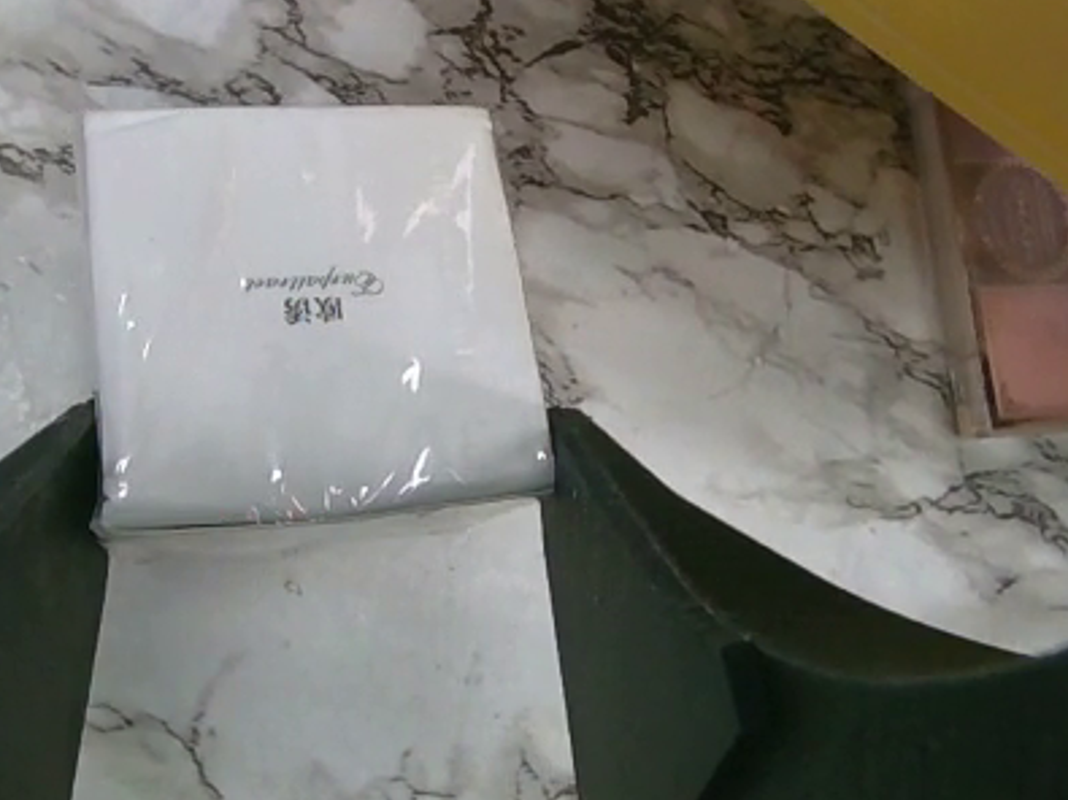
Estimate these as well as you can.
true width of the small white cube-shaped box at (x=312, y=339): 5.5 centimeters
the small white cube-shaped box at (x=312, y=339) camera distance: 13.4 centimeters
